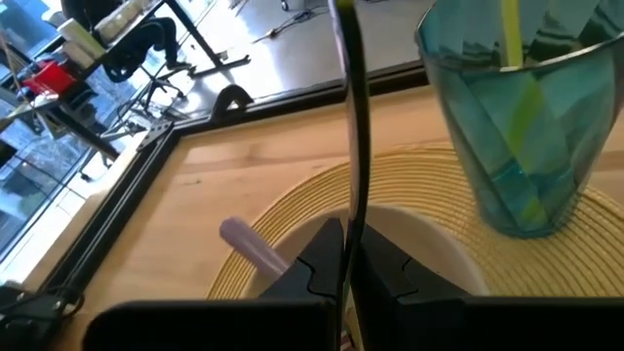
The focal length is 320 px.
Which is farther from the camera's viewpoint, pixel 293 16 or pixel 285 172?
pixel 293 16

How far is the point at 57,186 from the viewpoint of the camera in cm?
278.3

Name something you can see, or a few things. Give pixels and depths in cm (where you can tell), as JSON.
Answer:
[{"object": "thin dark utensil", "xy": [352, 106]}, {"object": "pink-handled utensil", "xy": [250, 245], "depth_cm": 21.5}]

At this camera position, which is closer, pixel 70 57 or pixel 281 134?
pixel 281 134

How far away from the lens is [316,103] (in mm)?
452

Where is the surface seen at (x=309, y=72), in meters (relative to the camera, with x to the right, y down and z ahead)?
(-0.066, -0.751, 2.318)

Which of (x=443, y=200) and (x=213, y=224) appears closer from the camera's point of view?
(x=443, y=200)

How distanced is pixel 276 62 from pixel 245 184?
2450 mm

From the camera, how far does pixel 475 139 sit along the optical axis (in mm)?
162

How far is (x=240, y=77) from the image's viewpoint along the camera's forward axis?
278.4cm

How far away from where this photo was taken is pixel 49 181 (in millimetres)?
2748

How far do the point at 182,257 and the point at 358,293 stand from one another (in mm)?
349

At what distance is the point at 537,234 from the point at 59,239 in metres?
0.652

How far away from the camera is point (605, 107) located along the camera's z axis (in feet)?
0.455

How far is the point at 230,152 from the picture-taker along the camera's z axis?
1.574 feet

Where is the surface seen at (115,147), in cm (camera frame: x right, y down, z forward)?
(-161.5, -21.8, 249.8)

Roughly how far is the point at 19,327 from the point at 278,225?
0.329 metres

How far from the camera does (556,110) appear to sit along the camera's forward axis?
0.136 meters
